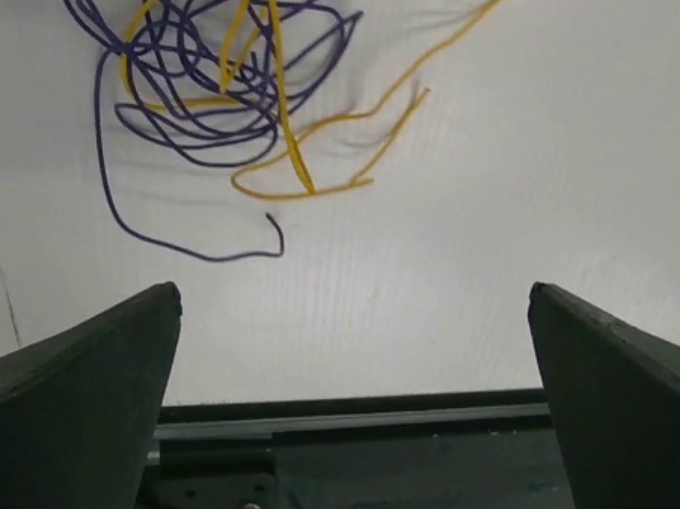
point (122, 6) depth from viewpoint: 20.1cm
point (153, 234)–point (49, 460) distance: 17.5cm
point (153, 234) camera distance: 25.7cm
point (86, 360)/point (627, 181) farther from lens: point (627, 181)
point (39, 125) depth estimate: 22.2cm
